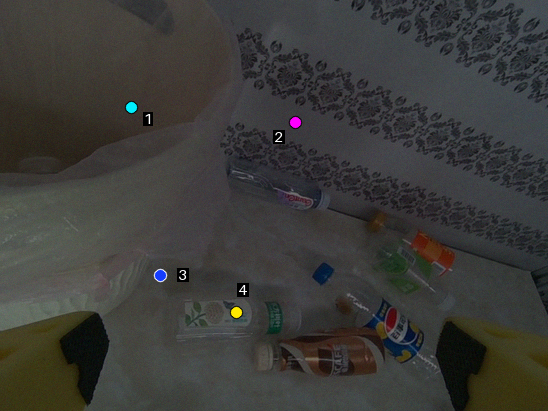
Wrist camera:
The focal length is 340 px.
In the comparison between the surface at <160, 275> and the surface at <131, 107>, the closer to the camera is the surface at <131, 107>.
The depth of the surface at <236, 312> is 15.2in.
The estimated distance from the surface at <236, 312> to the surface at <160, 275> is 4.7in.
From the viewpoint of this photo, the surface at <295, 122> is 18.9in away.
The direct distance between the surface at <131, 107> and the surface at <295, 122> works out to 8.8in.
